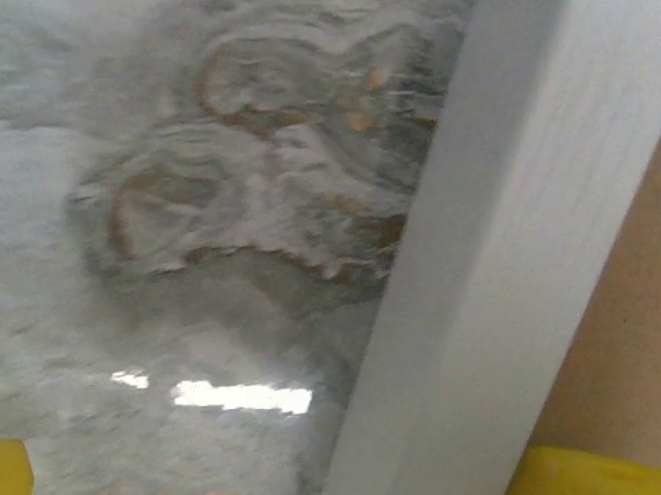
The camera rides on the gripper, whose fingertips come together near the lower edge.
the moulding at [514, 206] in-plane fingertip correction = 3 cm right, 5 cm up
